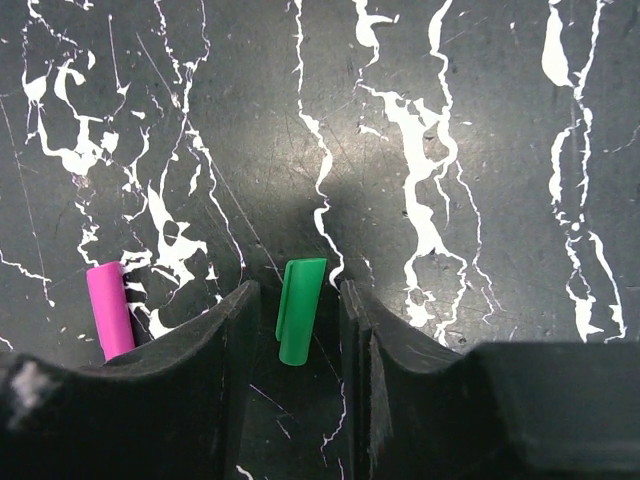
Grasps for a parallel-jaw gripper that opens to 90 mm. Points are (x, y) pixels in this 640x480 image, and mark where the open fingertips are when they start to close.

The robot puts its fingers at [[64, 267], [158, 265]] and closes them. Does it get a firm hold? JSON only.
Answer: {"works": true}

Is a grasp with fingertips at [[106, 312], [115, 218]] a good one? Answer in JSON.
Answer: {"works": false, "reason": "finger_hits_object"}

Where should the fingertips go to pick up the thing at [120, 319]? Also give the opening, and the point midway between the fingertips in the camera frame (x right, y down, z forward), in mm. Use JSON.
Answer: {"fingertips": [[73, 307], [157, 299]], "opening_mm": 35, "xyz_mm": [-81, 24, 154]}

